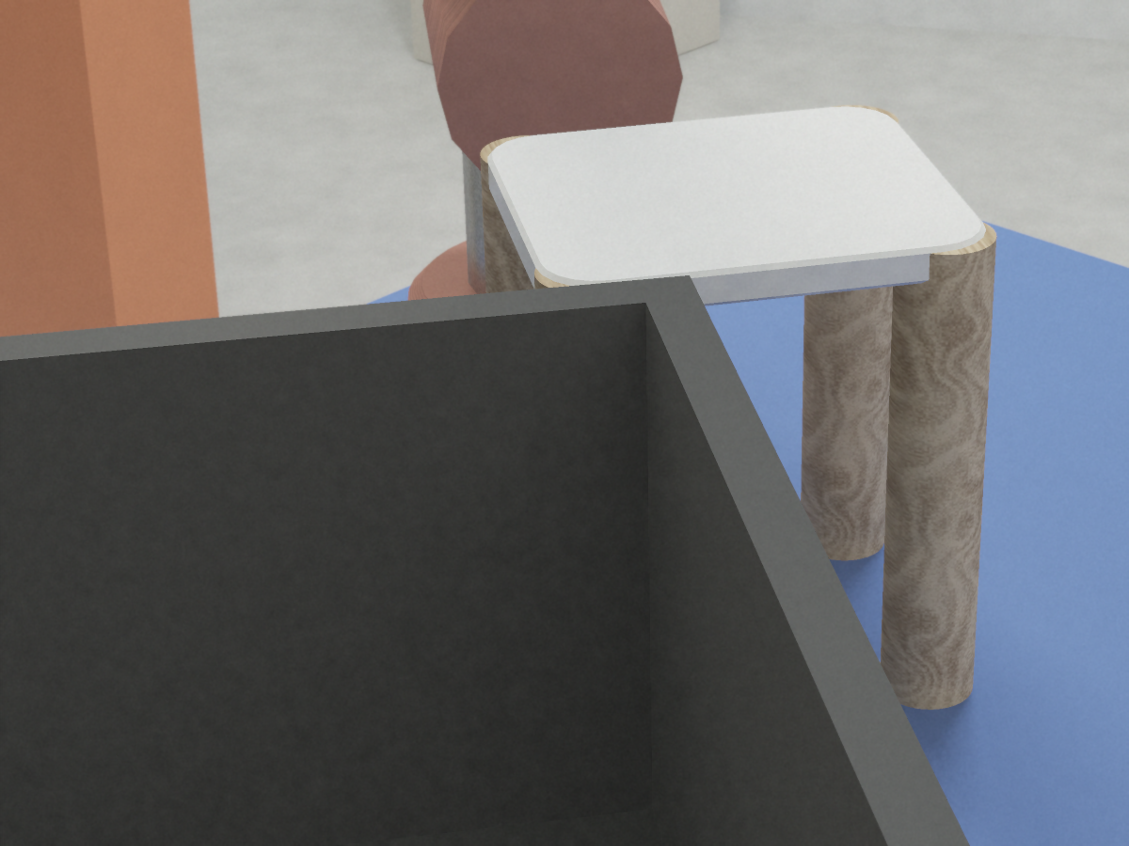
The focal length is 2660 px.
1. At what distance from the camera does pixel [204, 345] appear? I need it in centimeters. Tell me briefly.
The depth is 49.4 cm.
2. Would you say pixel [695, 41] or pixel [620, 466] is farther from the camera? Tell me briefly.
Pixel [695, 41] is more distant.
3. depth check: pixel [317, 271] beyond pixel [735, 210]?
yes
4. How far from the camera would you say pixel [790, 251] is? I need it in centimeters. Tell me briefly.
Depth: 54.4 cm.
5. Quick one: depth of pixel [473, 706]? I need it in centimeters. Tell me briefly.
Estimated at 53.9 cm.
